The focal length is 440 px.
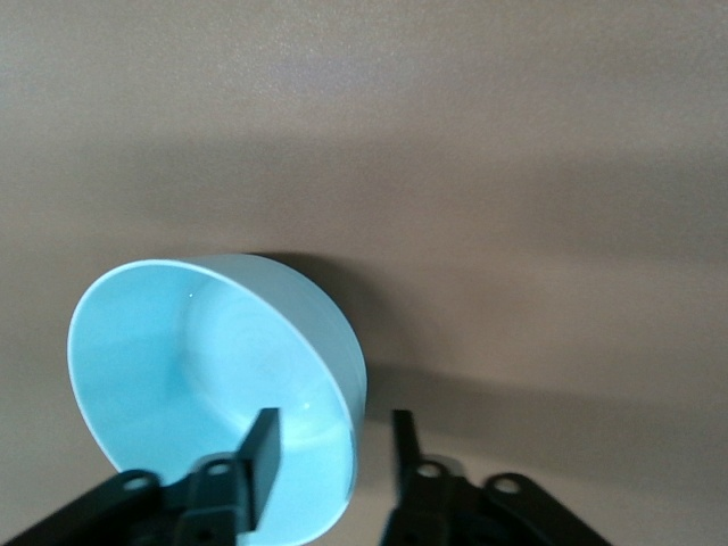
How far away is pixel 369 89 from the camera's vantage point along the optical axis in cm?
14.5

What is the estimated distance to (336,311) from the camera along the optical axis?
16.5 centimetres

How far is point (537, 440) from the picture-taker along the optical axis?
16.9 cm

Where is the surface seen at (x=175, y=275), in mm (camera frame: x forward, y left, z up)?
(176, 77, 0)

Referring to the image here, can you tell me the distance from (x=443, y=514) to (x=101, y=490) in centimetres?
8.2

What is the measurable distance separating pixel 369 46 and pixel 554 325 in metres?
0.112

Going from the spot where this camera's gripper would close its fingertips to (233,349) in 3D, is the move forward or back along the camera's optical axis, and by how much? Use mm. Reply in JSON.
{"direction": "forward", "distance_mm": 35}

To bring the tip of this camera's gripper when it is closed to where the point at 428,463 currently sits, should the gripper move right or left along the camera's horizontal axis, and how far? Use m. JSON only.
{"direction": "right", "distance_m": 0.027}

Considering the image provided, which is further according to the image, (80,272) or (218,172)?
(80,272)

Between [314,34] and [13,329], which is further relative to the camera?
[13,329]

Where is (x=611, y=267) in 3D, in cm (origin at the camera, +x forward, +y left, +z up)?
(14.0, -7.8, 0.2)

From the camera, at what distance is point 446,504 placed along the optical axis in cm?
10.3

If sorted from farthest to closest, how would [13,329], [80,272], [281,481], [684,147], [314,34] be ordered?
[13,329] > [80,272] > [281,481] > [314,34] > [684,147]

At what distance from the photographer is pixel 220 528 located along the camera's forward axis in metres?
0.089

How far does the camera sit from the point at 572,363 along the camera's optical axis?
0.154 meters

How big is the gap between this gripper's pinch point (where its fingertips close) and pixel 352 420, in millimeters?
35

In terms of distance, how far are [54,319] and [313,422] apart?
0.154 metres

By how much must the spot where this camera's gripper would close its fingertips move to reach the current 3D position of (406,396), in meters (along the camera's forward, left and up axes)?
(0.016, -0.027, 0.010)

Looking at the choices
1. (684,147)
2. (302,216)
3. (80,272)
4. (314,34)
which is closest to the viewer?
(684,147)

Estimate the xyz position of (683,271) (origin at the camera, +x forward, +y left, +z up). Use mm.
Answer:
(134, -97, 1)

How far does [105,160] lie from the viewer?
0.616 feet

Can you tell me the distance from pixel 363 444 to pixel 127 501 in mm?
111

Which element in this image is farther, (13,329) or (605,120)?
(13,329)

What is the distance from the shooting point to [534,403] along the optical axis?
16.4 centimetres

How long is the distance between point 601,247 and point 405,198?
0.214 ft

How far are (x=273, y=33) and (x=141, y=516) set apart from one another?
0.148 meters

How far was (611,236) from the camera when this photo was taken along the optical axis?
137 millimetres
